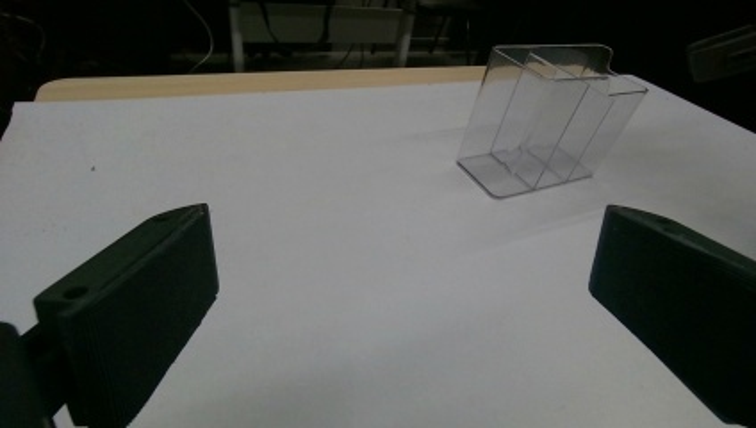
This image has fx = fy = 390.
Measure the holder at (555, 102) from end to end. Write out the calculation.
Physical span ≈ 13.4 cm
Endpoints: (529, 192), (578, 44)
Span in the image = √((578 − 529)² + (192 − 44)²) = 156 px
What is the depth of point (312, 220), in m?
0.263
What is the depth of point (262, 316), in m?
0.203
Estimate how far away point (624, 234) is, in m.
0.086
